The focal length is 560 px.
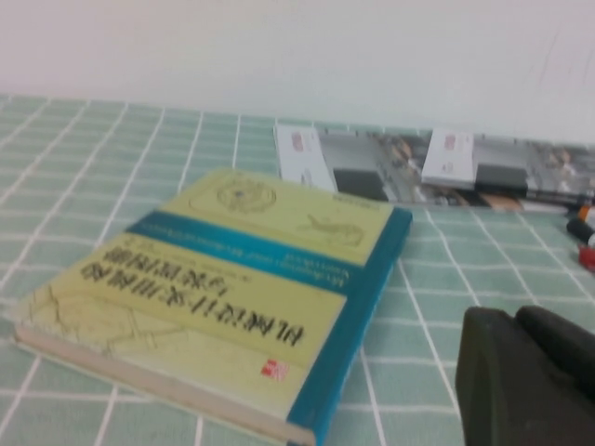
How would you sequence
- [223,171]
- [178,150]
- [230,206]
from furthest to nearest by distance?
[178,150], [223,171], [230,206]

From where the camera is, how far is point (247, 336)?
332 millimetres

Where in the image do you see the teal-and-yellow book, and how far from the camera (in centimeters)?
[224, 289], 37.0 centimeters

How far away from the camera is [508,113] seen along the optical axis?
0.768 meters

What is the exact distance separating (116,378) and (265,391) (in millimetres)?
87

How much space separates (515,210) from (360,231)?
20.0cm

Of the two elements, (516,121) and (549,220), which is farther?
(516,121)

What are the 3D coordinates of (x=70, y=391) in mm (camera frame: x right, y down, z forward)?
(-122, 89, 312)

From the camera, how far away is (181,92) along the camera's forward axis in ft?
2.473

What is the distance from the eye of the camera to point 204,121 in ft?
2.395

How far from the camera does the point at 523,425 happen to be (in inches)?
3.08

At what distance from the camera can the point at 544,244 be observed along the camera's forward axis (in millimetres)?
512

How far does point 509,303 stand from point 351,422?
0.181 metres

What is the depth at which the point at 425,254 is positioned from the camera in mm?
480

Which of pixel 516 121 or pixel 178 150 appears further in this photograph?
pixel 516 121

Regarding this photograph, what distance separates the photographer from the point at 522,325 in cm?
10.7

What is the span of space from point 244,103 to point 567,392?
0.708m

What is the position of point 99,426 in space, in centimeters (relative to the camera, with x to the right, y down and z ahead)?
(-9.9, 10.2, 29.4)
